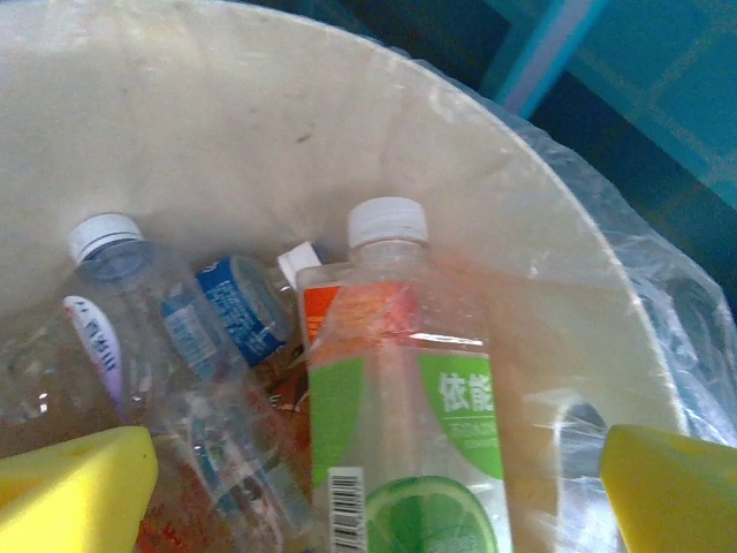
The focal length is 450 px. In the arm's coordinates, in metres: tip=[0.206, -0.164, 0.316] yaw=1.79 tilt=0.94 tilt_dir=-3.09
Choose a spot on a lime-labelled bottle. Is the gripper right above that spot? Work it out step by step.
Lime-labelled bottle: at (399, 391)
Spot straight below the gripper: (339, 468)
Gap right in the image ≈ 0.017 m
Gap up in the image ≈ 0.022 m
Image right, in the arm's axes = (cos(yaw), sin(yaw)) = (cos(1.79), sin(1.79)) = (-0.217, 0.976)
Image up, in the arm's axes = (-sin(yaw), cos(yaw)) = (-0.976, -0.217)
Move = gap right · image right + gap up · image up = 0.017 · (-0.217, 0.976) + 0.022 · (-0.976, -0.217) = (-0.025, 0.012) m
Target = tip + move = (0.206, -0.164) + (-0.025, 0.012) = (0.181, -0.152) m
Length of the move = √((-0.025)² + 0.012²) = 0.028 m
Lined up (within 0.02 m)? 0.028 ≥ 0.02, so no
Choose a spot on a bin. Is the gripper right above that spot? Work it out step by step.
Bin: at (229, 126)
Spot straight below the gripper: (339, 468)
Gap right in the image ≈ -0.050 m
Gap up in the image ≈ 0.134 m
Image right, in the arm's axes = (cos(yaw), sin(yaw)) = (cos(1.79), sin(1.79)) = (-0.217, 0.976)
Image up, in the arm's axes = (-sin(yaw), cos(yaw)) = (-0.976, -0.217)
Move = gap right · image right + gap up · image up = -0.050 · (-0.217, 0.976) + 0.134 · (-0.976, -0.217) = (-0.120, -0.078) m
Target = tip + move = (0.206, -0.164) + (-0.120, -0.078) = (0.086, -0.242) m
Length of the move = √((-0.120)² + (-0.078)²) = 0.143 m
Lined up (within 0.02 m)? 0.143 ≥ 0.02, so no
